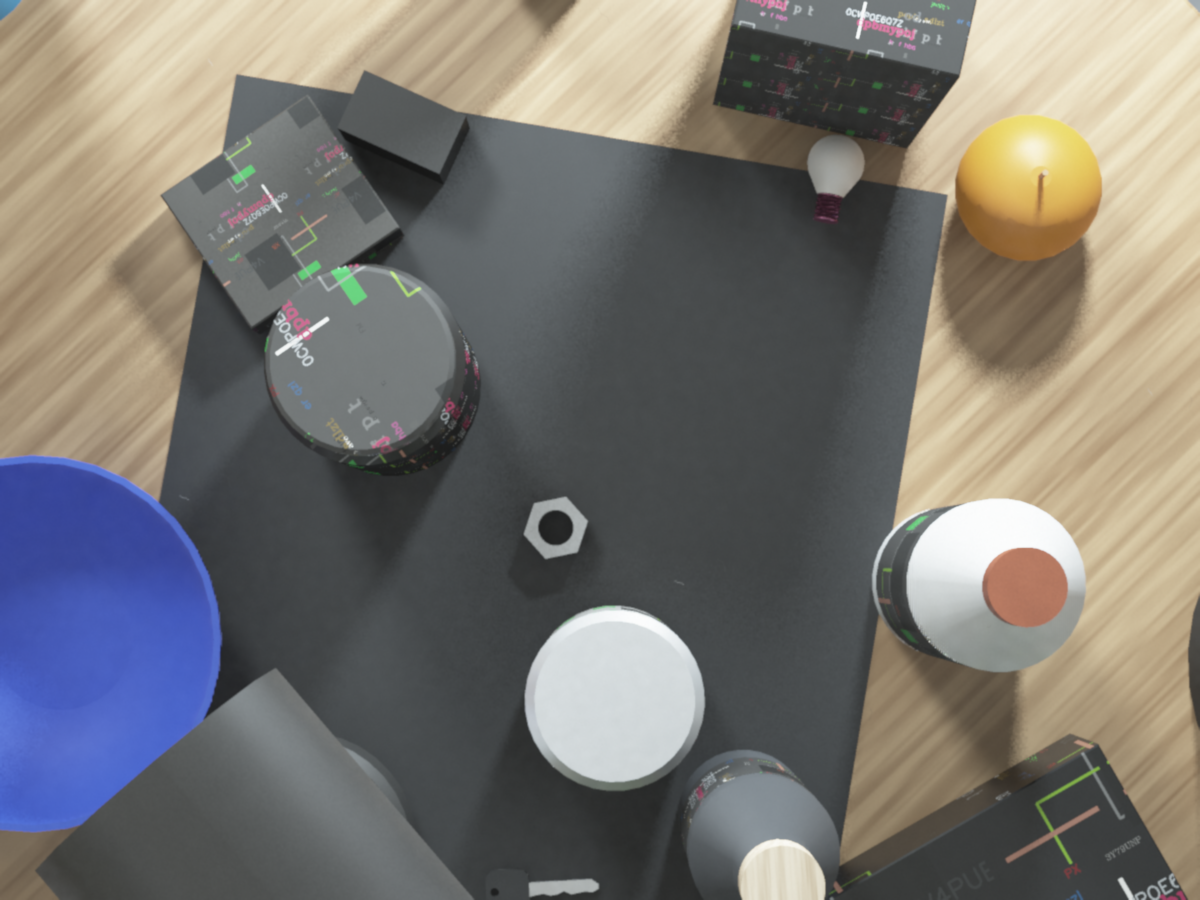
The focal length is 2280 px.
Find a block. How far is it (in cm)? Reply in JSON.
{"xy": [404, 127], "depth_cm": 102.6}
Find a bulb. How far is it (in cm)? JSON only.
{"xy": [834, 173], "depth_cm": 103.1}
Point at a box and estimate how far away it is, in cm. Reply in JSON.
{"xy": [281, 212], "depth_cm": 102.8}
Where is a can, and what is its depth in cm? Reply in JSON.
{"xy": [614, 699], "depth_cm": 93.4}
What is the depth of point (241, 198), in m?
1.03
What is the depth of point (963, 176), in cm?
101.5
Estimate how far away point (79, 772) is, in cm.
102.4
